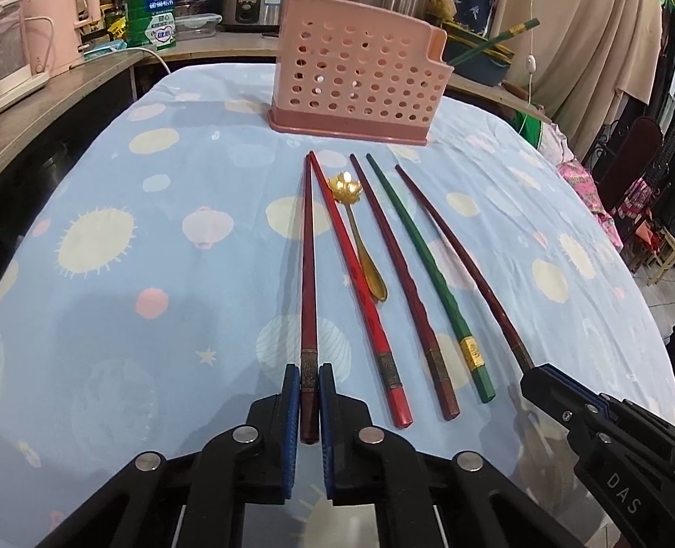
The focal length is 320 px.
Q1. quick check: the bright red chopstick at (359, 294) or pixel (247, 490) closer to cam?
A1. pixel (247, 490)

Q2. Q: distance between the table at (126, 275) and pixel (247, 490)? No need to be exact. Say it as you would aloud.
A2. one hundred fifty-two millimetres

Q3. If you measured straight from the gold spoon at (362, 243) to pixel (301, 156) with a ruler, what would you get? No need to be exact. Say it as you would aloud.
A3. one hundred fourteen millimetres

Q4. the gold spoon at (362, 243) or the table at (126, 275) nearer to camera
A4. the table

Q5. Distance between the bright red chopstick at (359, 294) and the pink perforated utensil basket at (356, 85) please
No need to be exact. Say it as you would aloud.
A5. two hundred twenty millimetres

Q6. Where along the depth axis is pixel (86, 201), counting from the camera? No need to be exact. Say it as you would aloud.
A6. one hundred ninety millimetres

